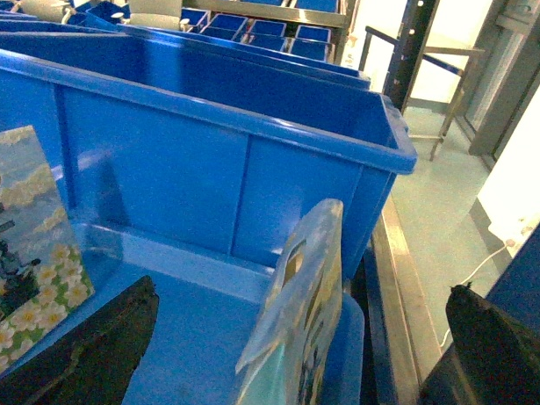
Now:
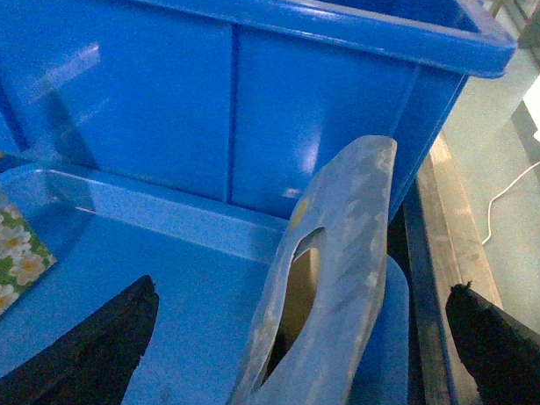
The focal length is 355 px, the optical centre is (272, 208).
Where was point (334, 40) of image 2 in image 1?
[312, 148]
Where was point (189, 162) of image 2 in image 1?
[204, 222]
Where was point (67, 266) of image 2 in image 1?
[101, 297]
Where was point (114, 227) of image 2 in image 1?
[138, 271]
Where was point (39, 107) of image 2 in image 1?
[95, 177]
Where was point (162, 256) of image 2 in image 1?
[176, 294]
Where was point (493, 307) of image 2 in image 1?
on the gripper
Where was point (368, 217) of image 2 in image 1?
[326, 232]
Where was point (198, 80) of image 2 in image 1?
[221, 166]
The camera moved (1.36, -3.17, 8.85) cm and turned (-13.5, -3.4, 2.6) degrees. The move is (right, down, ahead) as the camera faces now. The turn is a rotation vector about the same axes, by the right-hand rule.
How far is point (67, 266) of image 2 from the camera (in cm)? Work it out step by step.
Same point in image 1: (101, 297)
Lens distortion: small
With the camera's turn undone = (101, 297) rotated by (13.5, 3.4, -2.6) degrees = (133, 217)
Shift in x = 133 - 67 = 66 px
Pixels from centre = 133 - 272 = -139 px
Depth = (focal length * move right - pixels from centre * move ahead) / shift = (355 * 1.36 - (-139) * 8.85) / 66 = (482.8 - (-1230.15)) / 66 = 1712.95 / 66 = 26.0 cm
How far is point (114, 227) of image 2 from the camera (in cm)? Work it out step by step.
Same point in image 1: (138, 271)
Lens distortion: small
With the camera's turn undone = (138, 271) rotated by (13.5, 3.4, -2.6) degrees = (164, 192)
Shift in x = 164 - 114 = 50 px
Pixels from centre = 164 - 272 = -108 px
Depth = (focal length * move right - pixels from centre * move ahead) / shift = (355 * 1.36 - (-108) * 8.85) / 50 = (482.8 - (-955.8)) / 50 = 1438.6 / 50 = 28.8 cm
